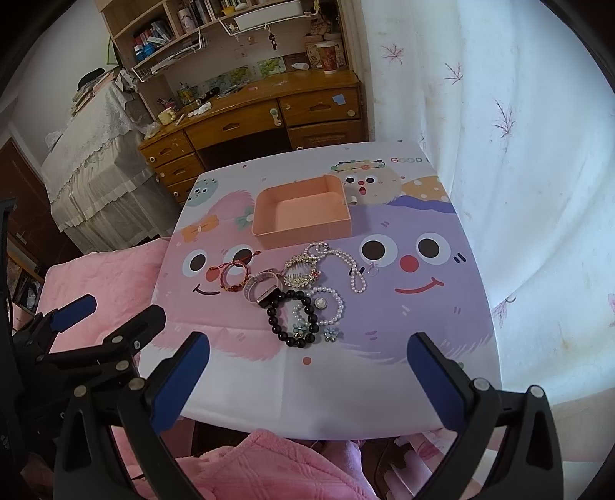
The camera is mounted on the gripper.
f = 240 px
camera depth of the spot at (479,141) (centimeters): 23.7
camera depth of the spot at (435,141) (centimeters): 41.1
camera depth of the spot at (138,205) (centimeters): 117.8
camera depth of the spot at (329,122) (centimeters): 90.1
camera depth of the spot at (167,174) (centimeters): 112.7
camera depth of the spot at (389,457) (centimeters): 67.1
